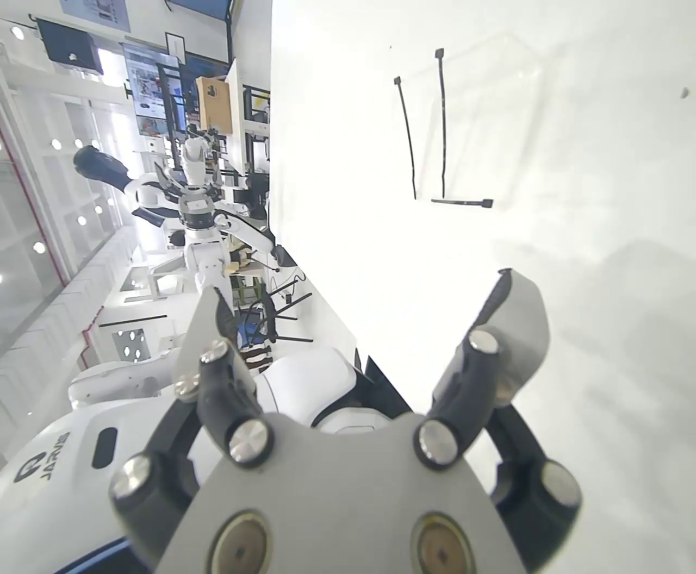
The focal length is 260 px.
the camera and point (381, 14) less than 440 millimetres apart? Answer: Yep.
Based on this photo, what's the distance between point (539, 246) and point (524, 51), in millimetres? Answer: 125 millimetres.
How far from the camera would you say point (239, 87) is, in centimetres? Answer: 135.1 centimetres.
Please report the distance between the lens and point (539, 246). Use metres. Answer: 0.158 metres.
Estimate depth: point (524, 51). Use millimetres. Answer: 156 millimetres.
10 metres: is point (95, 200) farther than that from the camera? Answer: Nope.
